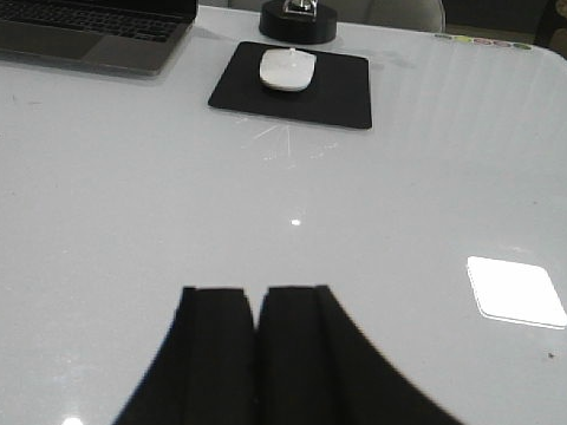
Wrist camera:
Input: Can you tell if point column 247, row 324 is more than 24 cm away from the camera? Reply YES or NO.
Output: NO
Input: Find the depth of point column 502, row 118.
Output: It's about 63.0 cm away.
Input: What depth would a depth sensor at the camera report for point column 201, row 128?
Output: About 52.9 cm.
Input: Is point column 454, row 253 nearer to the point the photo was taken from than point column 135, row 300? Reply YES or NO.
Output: NO
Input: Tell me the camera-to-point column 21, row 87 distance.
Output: Depth: 55.0 cm.
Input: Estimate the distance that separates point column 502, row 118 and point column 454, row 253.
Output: About 26.9 cm, straight-line.
